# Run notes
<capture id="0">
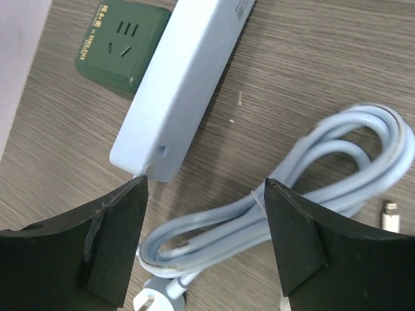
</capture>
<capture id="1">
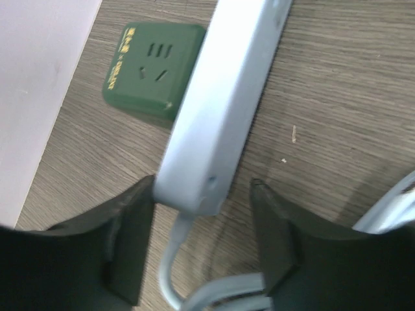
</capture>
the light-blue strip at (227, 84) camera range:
12 centimetres
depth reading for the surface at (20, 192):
29 centimetres
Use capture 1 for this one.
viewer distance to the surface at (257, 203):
13 centimetres
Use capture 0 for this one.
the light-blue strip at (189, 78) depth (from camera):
15 centimetres
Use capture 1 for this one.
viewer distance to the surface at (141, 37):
15 centimetres
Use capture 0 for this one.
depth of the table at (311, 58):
17 centimetres
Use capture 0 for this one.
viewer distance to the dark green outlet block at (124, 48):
15 centimetres
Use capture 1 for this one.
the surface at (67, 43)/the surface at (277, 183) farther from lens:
the surface at (67, 43)
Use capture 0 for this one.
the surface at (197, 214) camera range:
17 centimetres
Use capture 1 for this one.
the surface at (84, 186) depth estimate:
24 centimetres
